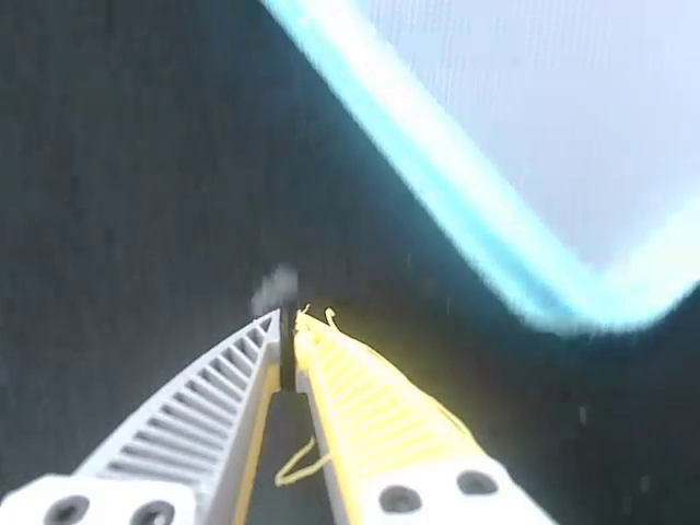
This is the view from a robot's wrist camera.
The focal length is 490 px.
Prompt: If I'm looking through this camera, how far away is point column 415, row 374? Tell me briefly.
Response: The estimated depth of point column 415, row 374 from the camera is 0.164m.

Prompt: 0.25m — is point column 391, row 178 closer than that to the camera?
Response: Yes.

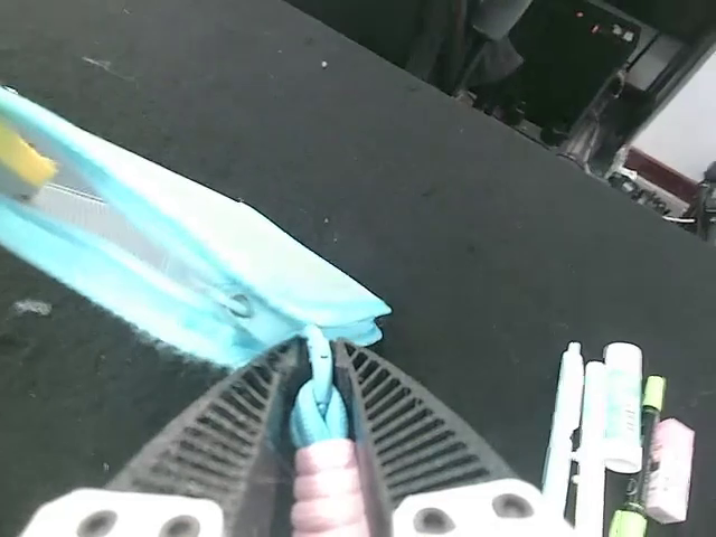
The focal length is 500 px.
Prompt: If I'm looking through this camera, how far away is point column 145, row 57? Tell me briefly.
Response: The estimated depth of point column 145, row 57 from the camera is 0.388m.

Prompt: 0.66m — is point column 599, row 256 closer than that to the camera?
Response: Yes.

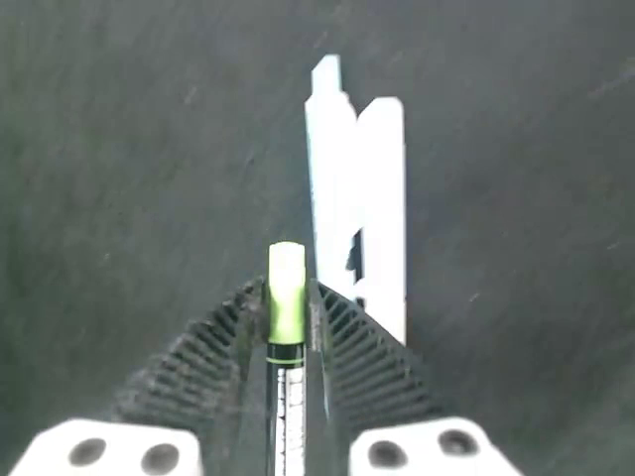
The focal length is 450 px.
Prompt: If I'm looking through this camera, how far away is point column 567, row 49? Tell me briefly.
Response: The estimated depth of point column 567, row 49 from the camera is 0.147m.

Prompt: 0.08m — is point column 74, row 393 closer than that to the camera?
Response: No.

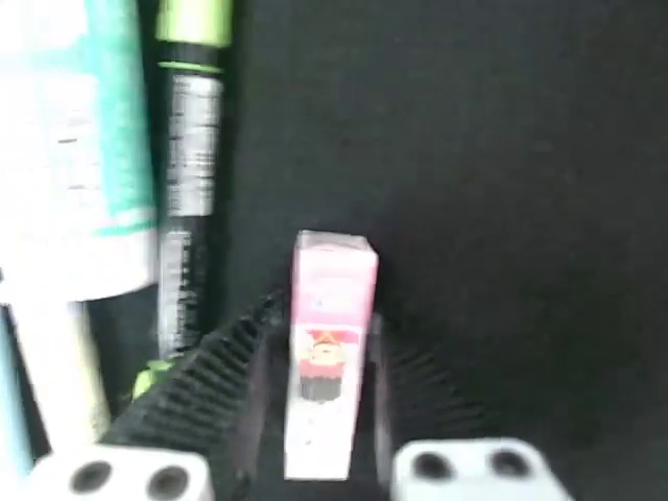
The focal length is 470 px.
Prompt: If I'm looking through this camera, how far away is point column 224, row 243? Tell me briefly.
Response: The estimated depth of point column 224, row 243 from the camera is 0.113m.

Prompt: 0.25m — is point column 630, row 148 closer than that to the camera?
Response: Yes.

